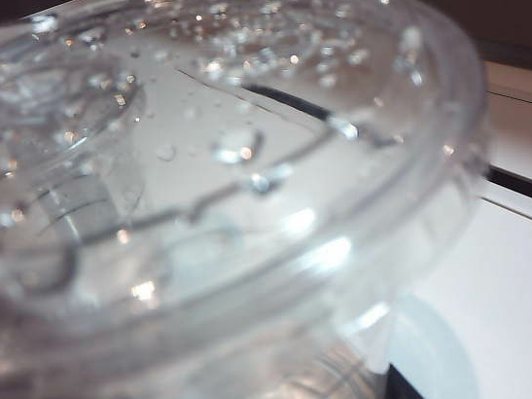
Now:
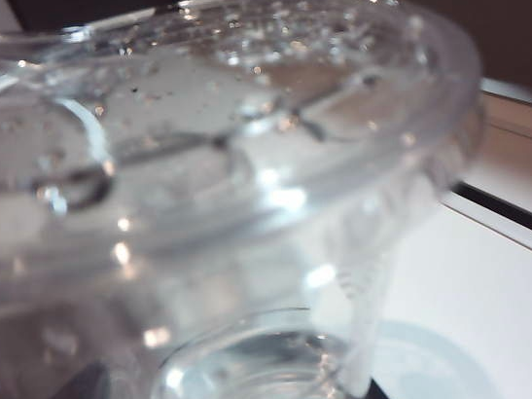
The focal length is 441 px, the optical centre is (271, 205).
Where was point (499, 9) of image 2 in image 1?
out of view
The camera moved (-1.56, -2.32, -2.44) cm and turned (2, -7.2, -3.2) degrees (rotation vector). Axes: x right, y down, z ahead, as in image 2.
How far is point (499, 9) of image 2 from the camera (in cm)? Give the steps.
Same point in image 1: out of view, so can't triangulate
Depth ≈ 36.6 cm
